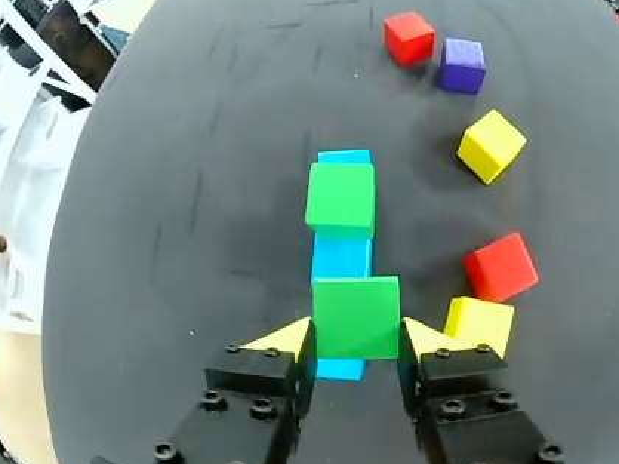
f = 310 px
Along the viewing direction, how far away is the blue cubes, in mm? A rough figure will do. -> About 161 mm.
Would a ruler show the green cube as wider than 20 mm? -> Yep.
